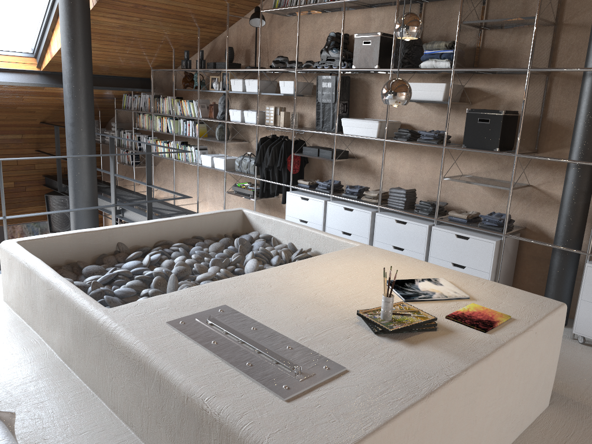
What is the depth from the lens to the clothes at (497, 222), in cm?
390.7
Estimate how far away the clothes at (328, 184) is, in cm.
509.6
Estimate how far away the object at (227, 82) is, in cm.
599.6
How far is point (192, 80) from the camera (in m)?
6.481
